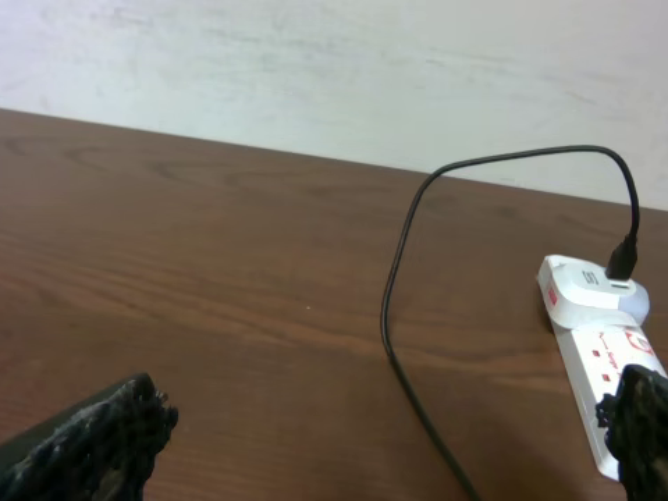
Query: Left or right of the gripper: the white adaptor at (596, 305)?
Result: The white adaptor at (596, 305)? right.
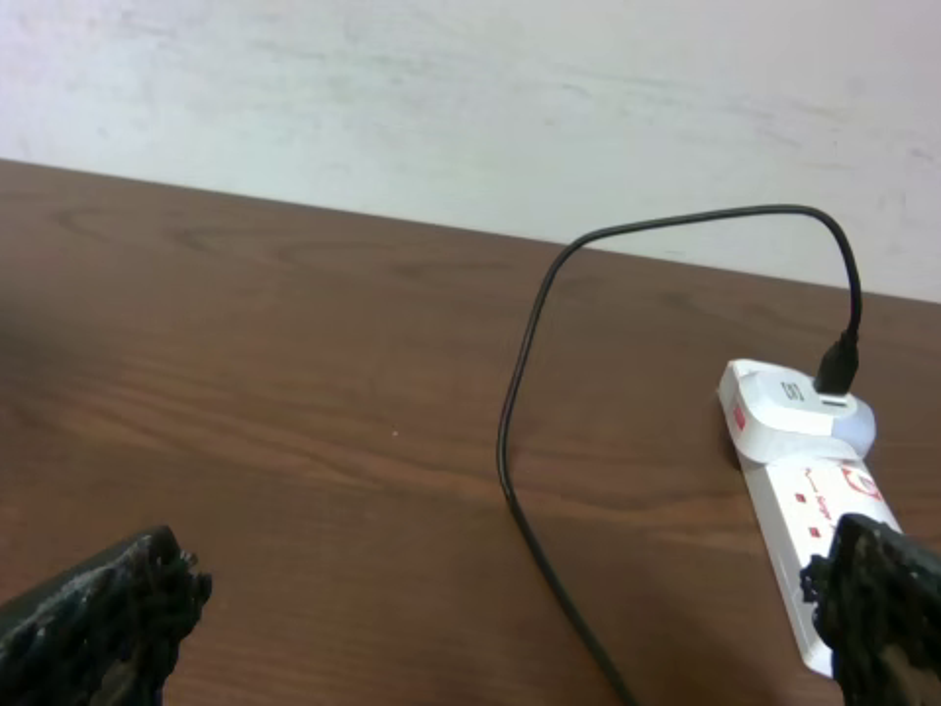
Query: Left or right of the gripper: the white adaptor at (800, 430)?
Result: The white adaptor at (800, 430)? right.
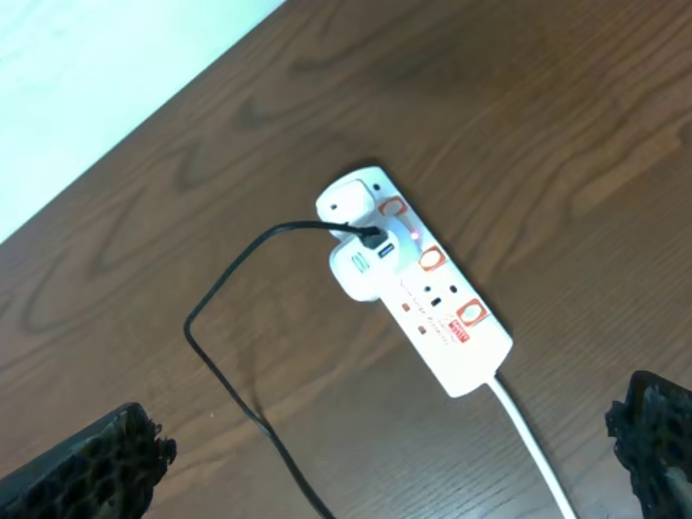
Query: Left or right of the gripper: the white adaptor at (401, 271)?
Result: The white adaptor at (401, 271)? right.
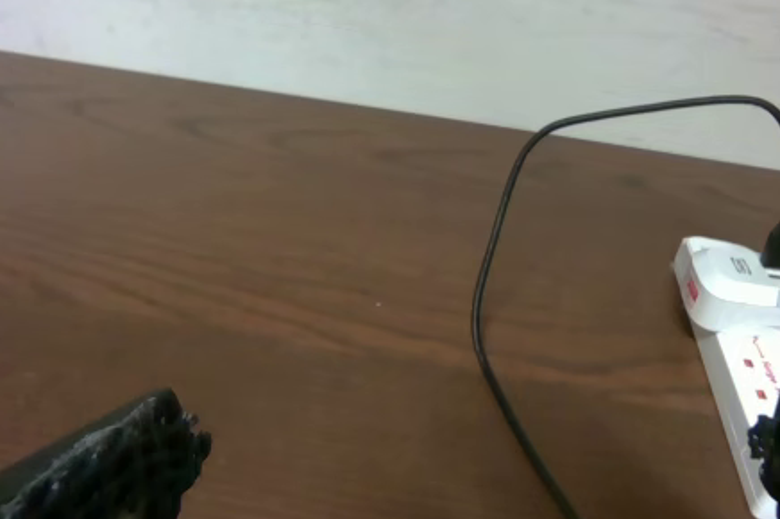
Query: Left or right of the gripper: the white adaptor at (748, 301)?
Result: The white adaptor at (748, 301)? right.
